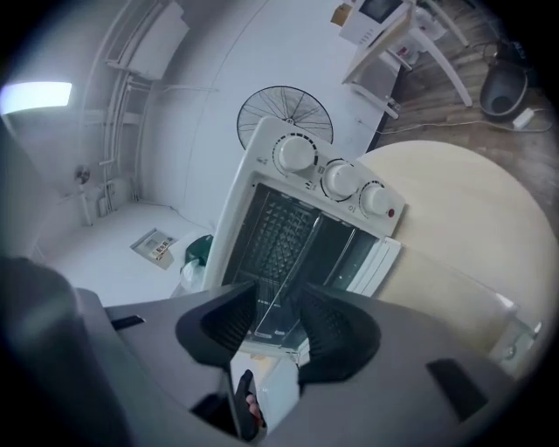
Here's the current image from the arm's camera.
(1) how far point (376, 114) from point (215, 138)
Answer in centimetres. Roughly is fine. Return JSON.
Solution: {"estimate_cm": 201}
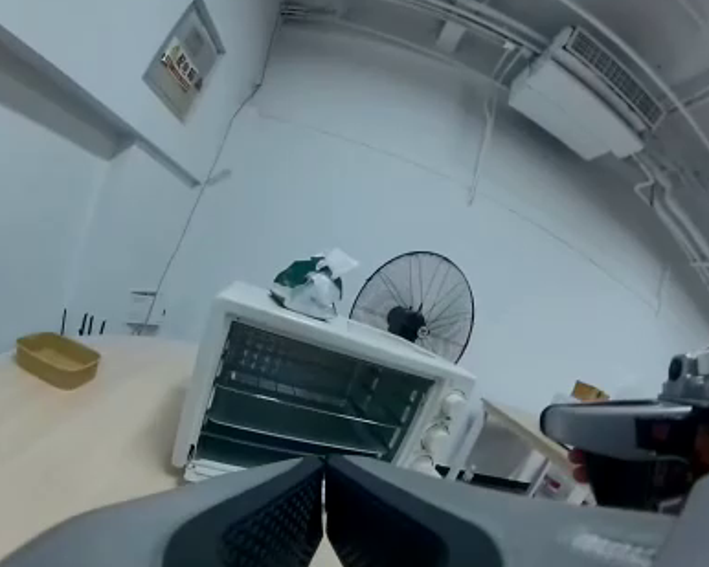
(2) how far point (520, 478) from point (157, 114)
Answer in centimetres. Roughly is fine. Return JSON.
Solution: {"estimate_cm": 358}
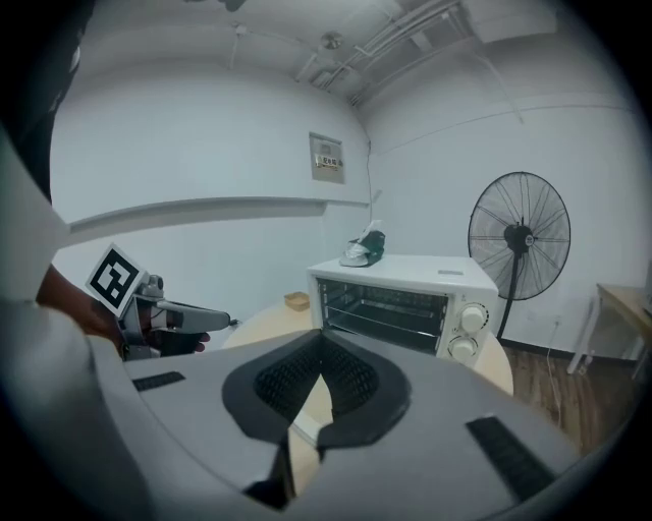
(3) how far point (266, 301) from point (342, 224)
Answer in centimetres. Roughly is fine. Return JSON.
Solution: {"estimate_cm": 118}
